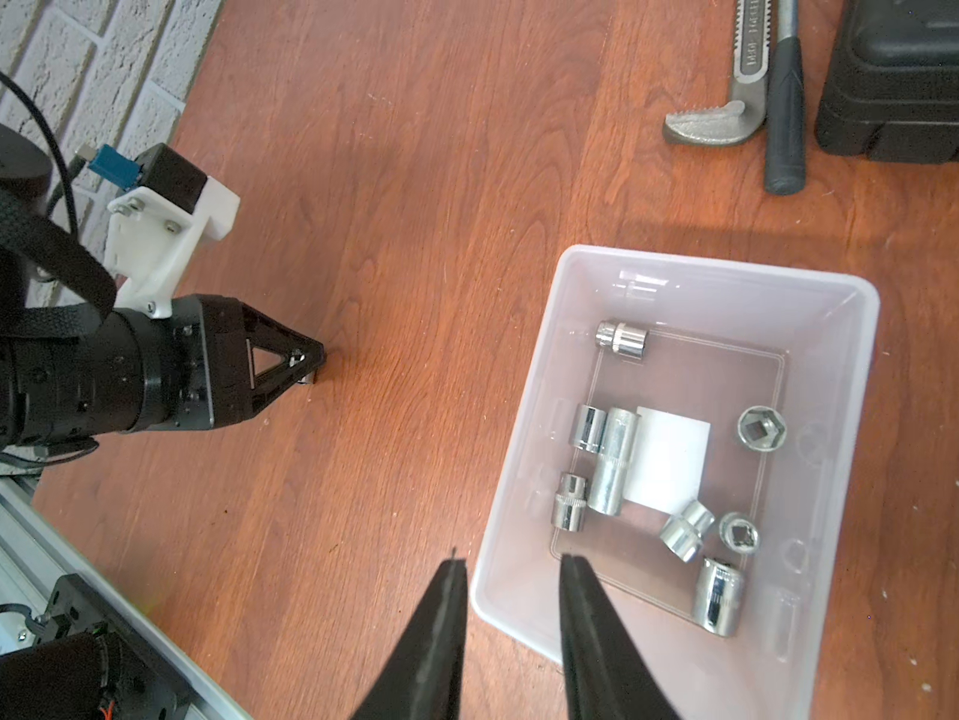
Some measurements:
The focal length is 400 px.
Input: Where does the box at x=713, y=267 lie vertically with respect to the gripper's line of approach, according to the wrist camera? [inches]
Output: up by 1.9 inches
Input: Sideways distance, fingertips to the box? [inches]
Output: right by 2.9 inches
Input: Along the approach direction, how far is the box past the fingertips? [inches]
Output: 3.4 inches
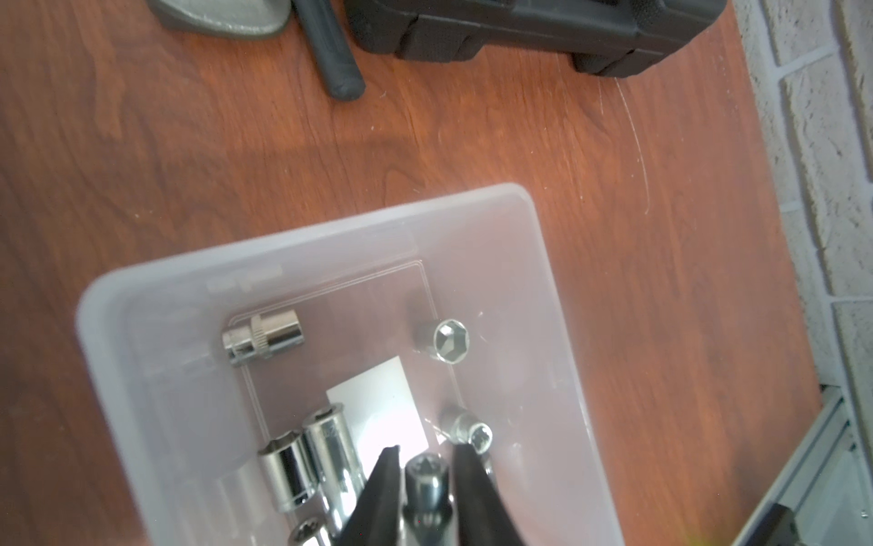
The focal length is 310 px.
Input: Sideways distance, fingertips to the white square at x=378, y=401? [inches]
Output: left by 1.0 inches
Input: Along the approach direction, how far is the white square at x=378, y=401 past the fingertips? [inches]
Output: 1.6 inches
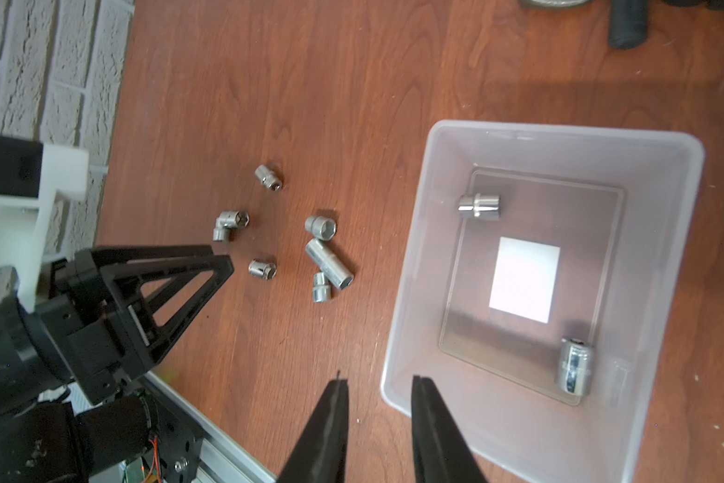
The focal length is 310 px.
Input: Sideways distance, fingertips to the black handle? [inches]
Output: right by 5.6 inches
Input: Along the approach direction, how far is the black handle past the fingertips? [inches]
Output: 6.0 inches
